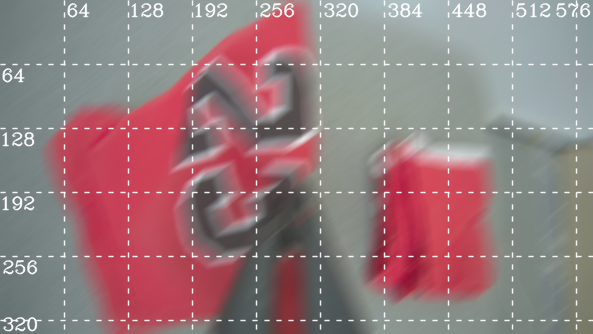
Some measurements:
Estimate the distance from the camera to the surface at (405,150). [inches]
The surface at (405,150) sits about 9.0in away.
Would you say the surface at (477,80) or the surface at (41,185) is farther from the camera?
The surface at (477,80) sits farther back.
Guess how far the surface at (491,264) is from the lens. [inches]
About 9.9in.
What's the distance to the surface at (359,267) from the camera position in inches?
Looks like 9.5in.
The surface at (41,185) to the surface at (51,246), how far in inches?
roughly 2.1in
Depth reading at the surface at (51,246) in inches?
7.3in from the camera.
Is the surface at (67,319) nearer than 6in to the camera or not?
Nope.
